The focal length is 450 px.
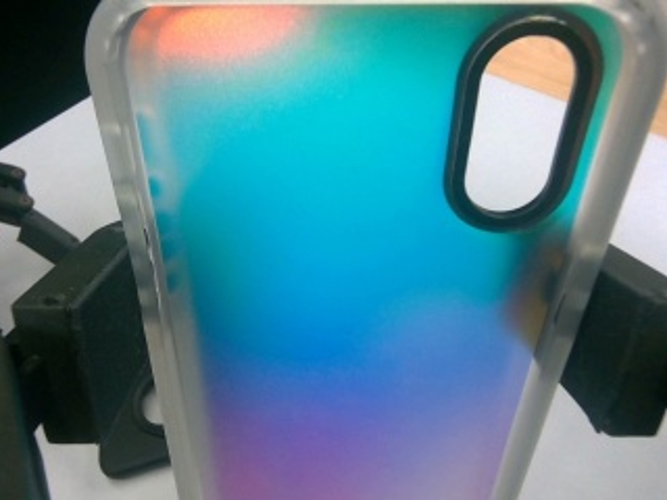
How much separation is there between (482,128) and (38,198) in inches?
15.02

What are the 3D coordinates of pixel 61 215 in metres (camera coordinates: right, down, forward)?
(-0.232, -0.029, 0.369)

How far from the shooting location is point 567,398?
0.756 feet

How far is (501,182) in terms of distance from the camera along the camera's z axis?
0.32m

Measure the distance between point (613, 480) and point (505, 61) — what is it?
354 mm

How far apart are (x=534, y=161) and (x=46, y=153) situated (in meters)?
0.44

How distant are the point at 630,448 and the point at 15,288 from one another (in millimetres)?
398

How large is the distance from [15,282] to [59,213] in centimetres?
7.0

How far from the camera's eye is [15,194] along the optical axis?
0.25 metres

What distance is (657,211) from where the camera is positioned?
0.936 feet

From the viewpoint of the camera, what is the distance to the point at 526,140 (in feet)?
1.10

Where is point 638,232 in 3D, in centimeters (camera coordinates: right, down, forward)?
(17.9, -1.0, 27.8)

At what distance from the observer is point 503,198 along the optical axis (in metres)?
0.31

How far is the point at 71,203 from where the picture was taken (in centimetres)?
37.7

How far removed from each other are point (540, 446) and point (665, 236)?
149mm

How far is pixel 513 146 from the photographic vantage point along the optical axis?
33.5 centimetres

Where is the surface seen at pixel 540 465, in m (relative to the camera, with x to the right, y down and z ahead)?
(0.095, 0.099, 0.214)

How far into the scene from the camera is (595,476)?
20.9 cm
